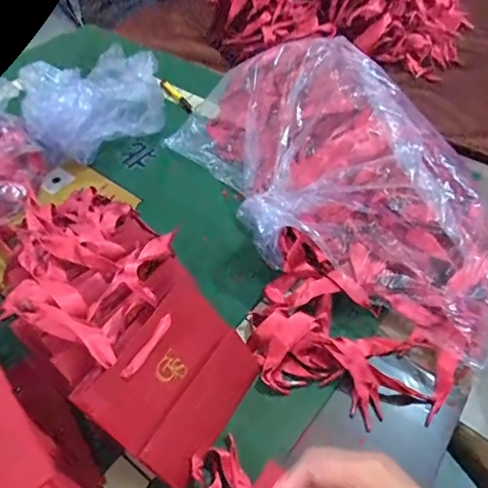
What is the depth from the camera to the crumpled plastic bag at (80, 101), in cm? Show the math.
Edge pixels: (21, 104), (164, 104)
Actual span across the view ≈ 21.9 cm
Apparent span = 164 - 21 = 143 px
Focal length ≈ 460 px
Distance = focal length × actual span / apparent span = 460 × 21.9 / 143 = 70.4 cm
